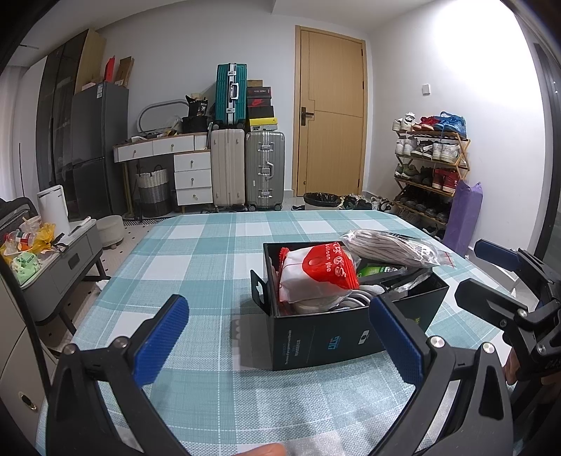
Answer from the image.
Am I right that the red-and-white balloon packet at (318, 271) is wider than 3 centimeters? Yes.
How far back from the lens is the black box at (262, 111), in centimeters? 174.4 centimeters.
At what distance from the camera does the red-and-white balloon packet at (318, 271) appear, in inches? 6.2 inches.
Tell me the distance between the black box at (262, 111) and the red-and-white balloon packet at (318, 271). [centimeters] 196.2 centimeters.
